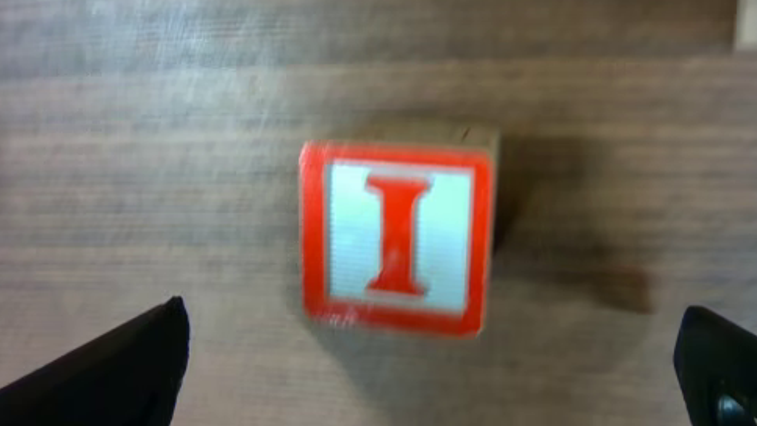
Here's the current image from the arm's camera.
Where is the red-marked cube at (396,184) vertically relative to where my hand is pointing, in the wrist camera image? up 3 cm
Find the distance between the red-marked cube at (396,184) and the camera. ~7 cm
